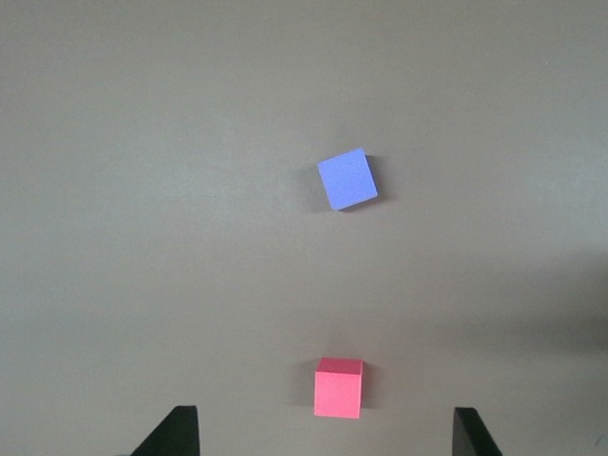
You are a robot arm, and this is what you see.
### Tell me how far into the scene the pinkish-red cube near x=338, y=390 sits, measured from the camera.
23 inches

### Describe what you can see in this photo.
Two small cubes, one blue and one pinkish-red, sit apart on a plain grey surface. The tips of two dark gripper fingers show at the bottom edge, and soft shadows fall around the cubes and on the right side.

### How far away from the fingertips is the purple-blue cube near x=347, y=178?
16 inches

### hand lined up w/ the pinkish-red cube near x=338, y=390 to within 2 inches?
nope

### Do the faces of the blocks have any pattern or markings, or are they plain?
Plain, with no visible markings

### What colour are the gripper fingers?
The gripper fingers are black or very dark.

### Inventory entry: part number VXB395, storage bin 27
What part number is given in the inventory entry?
The part number is VXB395.

